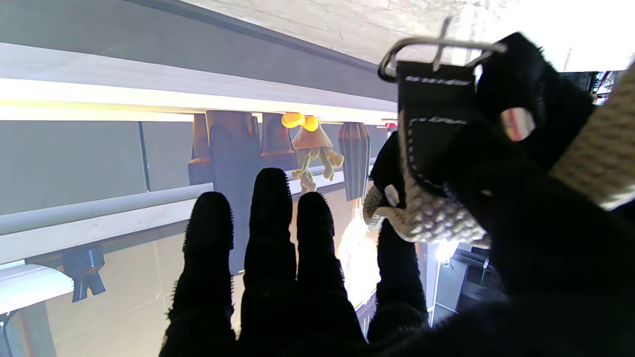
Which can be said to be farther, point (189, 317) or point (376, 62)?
point (376, 62)

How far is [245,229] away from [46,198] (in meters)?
0.236

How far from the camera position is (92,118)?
0.288 meters

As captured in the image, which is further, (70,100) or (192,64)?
(192,64)

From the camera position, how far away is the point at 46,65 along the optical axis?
10.22 inches

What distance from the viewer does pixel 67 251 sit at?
0.279m

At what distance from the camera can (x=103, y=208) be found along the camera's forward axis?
0.299 m

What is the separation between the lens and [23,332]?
10.13 inches

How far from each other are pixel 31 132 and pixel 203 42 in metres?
0.219

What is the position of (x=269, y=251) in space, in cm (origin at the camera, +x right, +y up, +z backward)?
(-1.8, -2.8, -10.3)

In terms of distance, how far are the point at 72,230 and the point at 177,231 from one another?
0.107 m

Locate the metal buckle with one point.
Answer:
(437, 47)

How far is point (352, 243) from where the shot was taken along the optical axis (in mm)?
688

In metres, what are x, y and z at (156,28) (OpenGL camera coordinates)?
(-0.198, 0.184, -0.329)

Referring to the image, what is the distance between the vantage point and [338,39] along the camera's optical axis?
502mm

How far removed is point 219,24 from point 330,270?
0.408 m

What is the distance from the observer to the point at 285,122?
19.18 inches

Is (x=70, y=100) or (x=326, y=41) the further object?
(x=326, y=41)
